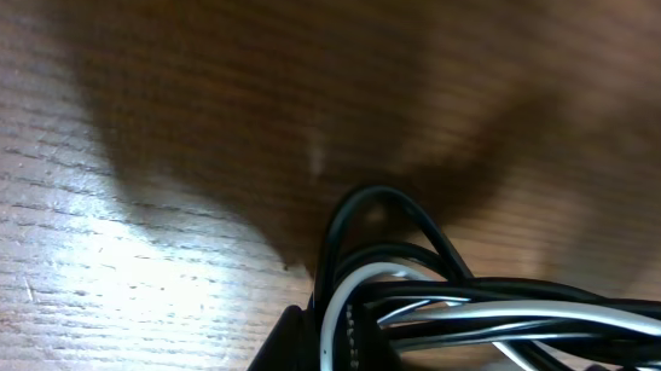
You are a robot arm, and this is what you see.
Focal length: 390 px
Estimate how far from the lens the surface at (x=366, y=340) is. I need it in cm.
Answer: 7.4
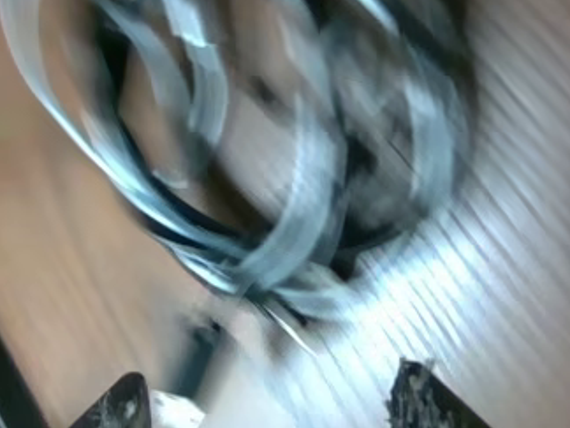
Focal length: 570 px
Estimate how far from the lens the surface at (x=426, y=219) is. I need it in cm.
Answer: 14.8
